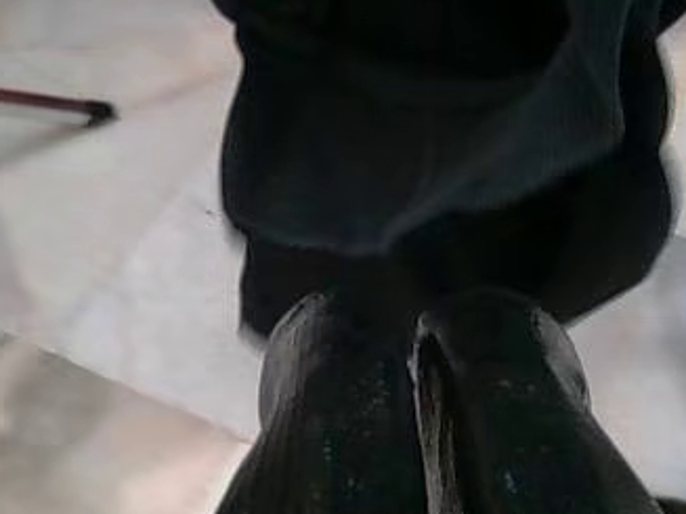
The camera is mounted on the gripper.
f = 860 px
Prompt: How much further from the camera does the point at (663, 475) appear to be than the point at (563, 372)?
A. 104 cm B. 58 cm
Response: B

Prompt: Tell me the distance from the viewpoint to the point at (105, 498).
A. 174 cm B. 115 cm C. 76 cm D. 263 cm
Response: C

Prompt: which is deeper the point at (99, 55) or the point at (256, 483)
A. the point at (99, 55) B. the point at (256, 483)
Response: A

Prompt: The point at (122, 36) — depth?
A. 90 cm B. 43 cm C. 20 cm
Response: A

Prompt: If I drew a straight line from the point at (105, 498) to the point at (99, 55), how long would it be?
A. 74 cm B. 46 cm
Response: B

Prompt: Check whether the distance from the camera to the point at (55, 72) is below 45 cm.
A. No B. Yes
Response: A

Prompt: How far apart, point to point, are the point at (663, 475) and the point at (563, 372)?
A. 43 cm B. 64 cm C. 29 cm D. 20 cm
Response: B

Prompt: Report the point-to-point distance between the point at (55, 72) and the point at (122, 36).
A. 4 cm B. 8 cm C. 2 cm
Response: B

